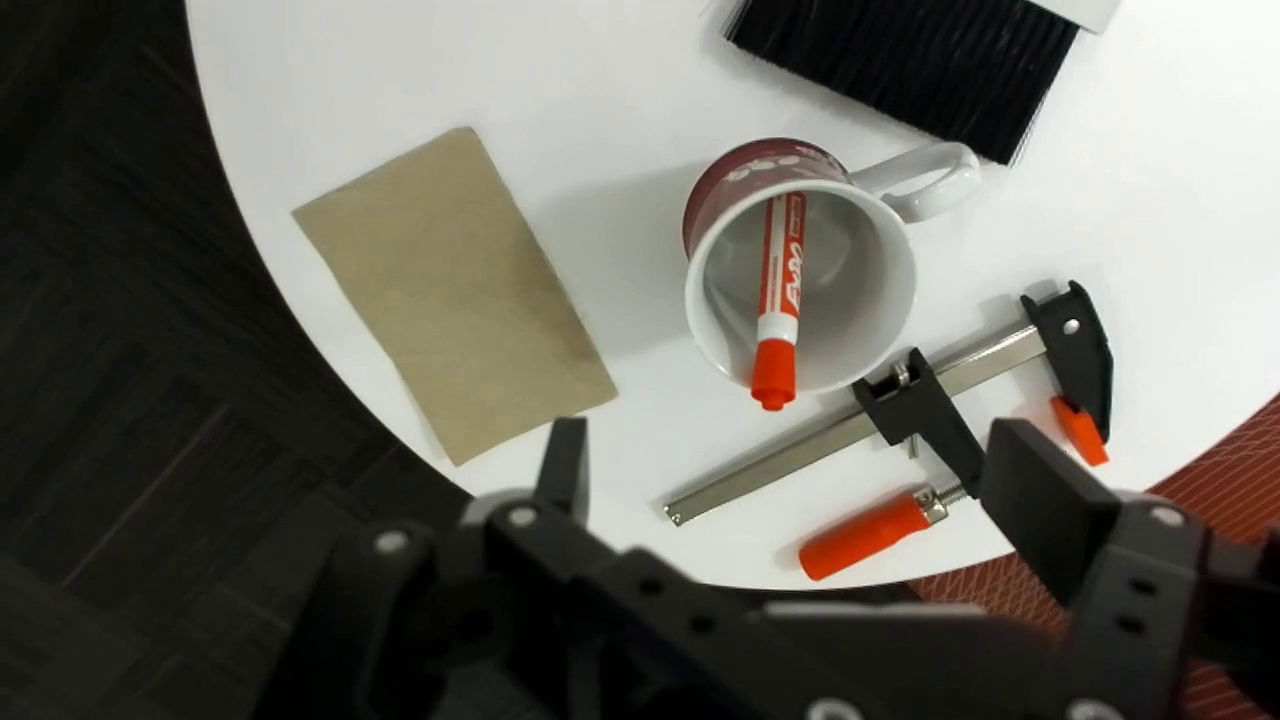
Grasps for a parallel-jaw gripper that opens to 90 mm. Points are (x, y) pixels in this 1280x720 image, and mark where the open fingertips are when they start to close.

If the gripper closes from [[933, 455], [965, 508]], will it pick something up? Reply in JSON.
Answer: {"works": false, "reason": "off_balance"}

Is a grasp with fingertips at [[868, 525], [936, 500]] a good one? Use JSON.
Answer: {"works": false, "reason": "too_narrow"}

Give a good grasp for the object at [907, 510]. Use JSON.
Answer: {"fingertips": [[845, 503], [887, 557]]}

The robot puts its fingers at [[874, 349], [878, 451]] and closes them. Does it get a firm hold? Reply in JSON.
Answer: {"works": true}

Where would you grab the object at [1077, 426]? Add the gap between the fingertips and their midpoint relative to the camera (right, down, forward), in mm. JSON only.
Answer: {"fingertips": [[971, 329], [978, 432]], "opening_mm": 67, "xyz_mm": [181, 11, 406]}

